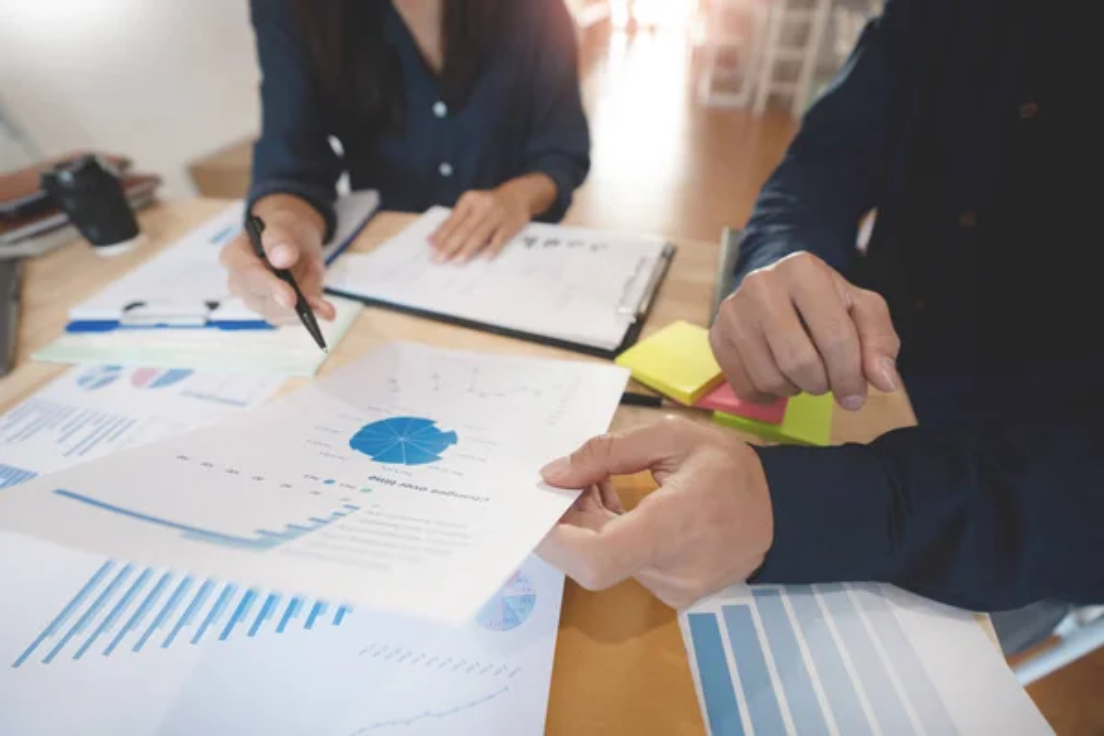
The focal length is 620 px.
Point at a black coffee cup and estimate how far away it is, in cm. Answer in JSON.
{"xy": [94, 203], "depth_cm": 63.4}
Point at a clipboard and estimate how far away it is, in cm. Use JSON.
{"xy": [547, 339], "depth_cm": 48.9}
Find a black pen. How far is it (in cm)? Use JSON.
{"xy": [286, 278], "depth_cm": 48.5}
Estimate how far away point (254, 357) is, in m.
0.487
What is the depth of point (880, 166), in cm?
62.4
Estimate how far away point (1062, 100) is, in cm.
52.4
